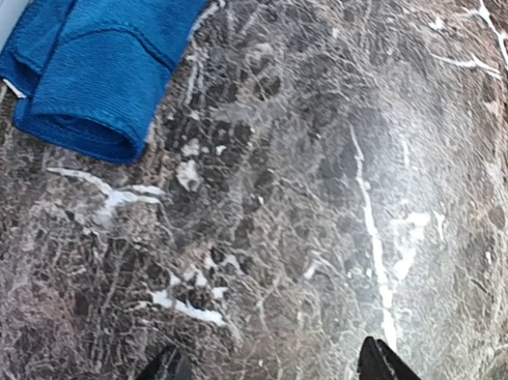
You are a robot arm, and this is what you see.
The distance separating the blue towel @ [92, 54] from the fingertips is 0.145 m.
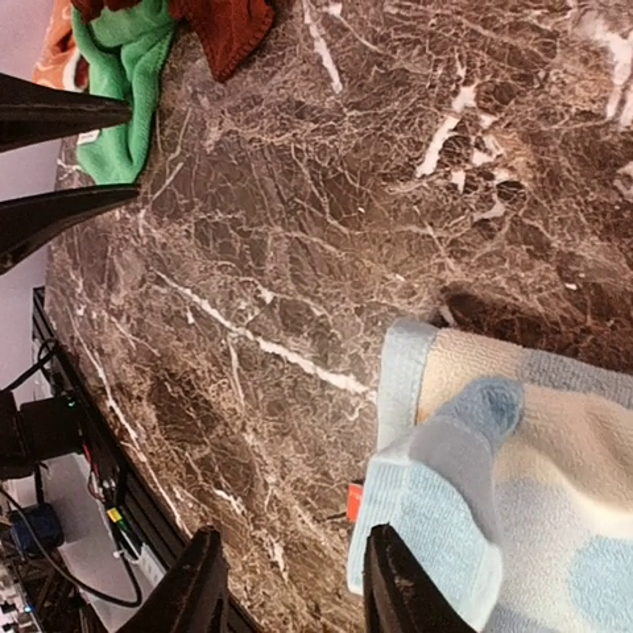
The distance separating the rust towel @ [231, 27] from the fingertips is 0.229 m.
